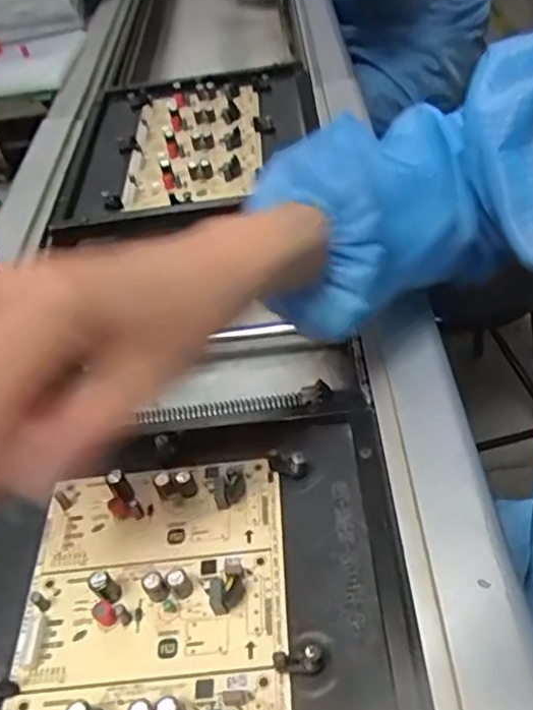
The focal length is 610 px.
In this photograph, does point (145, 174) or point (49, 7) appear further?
point (49, 7)

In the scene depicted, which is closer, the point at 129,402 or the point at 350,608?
the point at 129,402

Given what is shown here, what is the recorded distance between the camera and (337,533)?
302 millimetres

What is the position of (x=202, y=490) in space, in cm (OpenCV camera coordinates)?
(-3.4, 7.4, 32.7)

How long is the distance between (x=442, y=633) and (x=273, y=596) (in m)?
0.079

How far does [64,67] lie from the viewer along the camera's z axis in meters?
0.820

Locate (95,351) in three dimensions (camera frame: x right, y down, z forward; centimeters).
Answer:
(-6.2, -0.1, 22.5)

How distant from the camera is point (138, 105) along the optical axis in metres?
0.712

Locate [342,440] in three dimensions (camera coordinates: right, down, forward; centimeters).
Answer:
(4.3, 4.9, 34.1)

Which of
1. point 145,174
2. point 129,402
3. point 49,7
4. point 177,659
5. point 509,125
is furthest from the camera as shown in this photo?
point 49,7

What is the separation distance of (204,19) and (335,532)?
1183 millimetres

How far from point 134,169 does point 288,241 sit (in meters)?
0.353

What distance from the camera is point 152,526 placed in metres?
0.316

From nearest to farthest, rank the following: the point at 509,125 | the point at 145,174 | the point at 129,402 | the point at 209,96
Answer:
the point at 129,402 < the point at 509,125 < the point at 145,174 < the point at 209,96

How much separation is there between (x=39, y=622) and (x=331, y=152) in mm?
267

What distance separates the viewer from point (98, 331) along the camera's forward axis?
222 mm

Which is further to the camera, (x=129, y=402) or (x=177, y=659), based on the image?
(x=177, y=659)

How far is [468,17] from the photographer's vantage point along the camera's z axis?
3.813 feet

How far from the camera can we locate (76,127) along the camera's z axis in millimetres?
677

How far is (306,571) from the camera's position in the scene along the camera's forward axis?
0.289m

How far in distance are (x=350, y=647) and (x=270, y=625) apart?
0.125 ft

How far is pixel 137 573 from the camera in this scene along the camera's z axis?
29.8 centimetres

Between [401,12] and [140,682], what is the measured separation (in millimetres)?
1241
